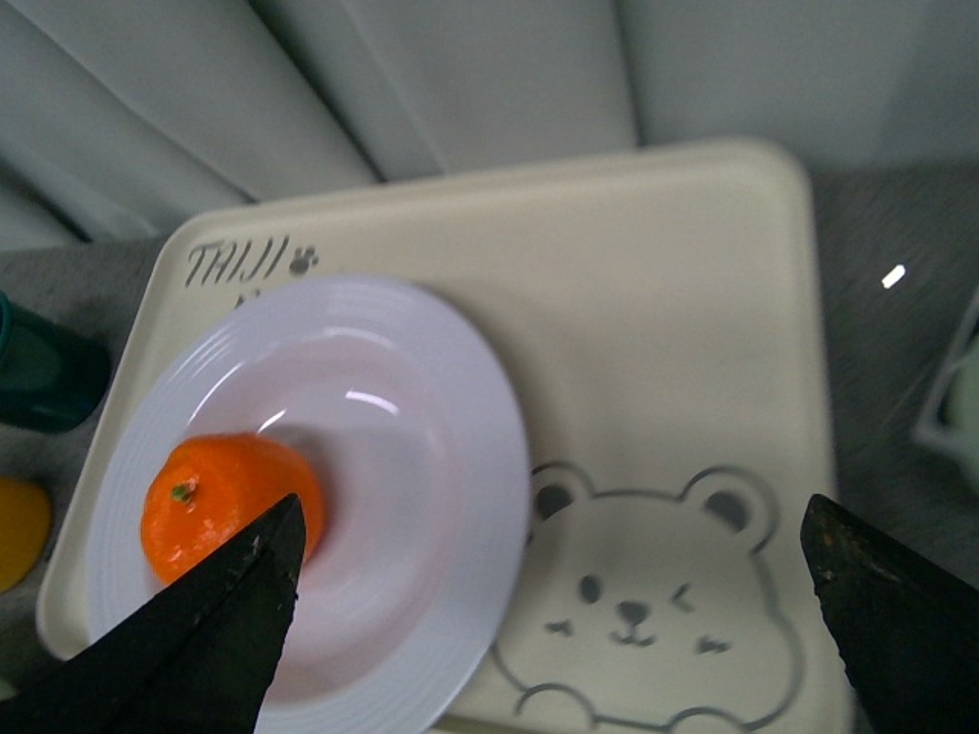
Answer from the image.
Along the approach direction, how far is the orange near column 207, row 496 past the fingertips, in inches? ~4.4 inches.
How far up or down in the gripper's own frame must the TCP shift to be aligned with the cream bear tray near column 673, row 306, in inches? Down: 1.7 inches.
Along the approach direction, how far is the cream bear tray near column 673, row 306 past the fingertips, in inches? ~7.1 inches.
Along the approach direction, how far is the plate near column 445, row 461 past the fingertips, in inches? ~5.9 inches.
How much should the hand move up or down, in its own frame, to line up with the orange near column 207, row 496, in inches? Down: 3.8 inches.
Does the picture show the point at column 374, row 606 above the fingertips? No.
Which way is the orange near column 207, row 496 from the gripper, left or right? Left.
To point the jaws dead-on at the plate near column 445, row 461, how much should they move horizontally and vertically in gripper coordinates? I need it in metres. Left: 0.029 metres; down: 0.107 metres.
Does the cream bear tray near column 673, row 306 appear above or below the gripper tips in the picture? Above.
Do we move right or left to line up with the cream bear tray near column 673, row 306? Right.
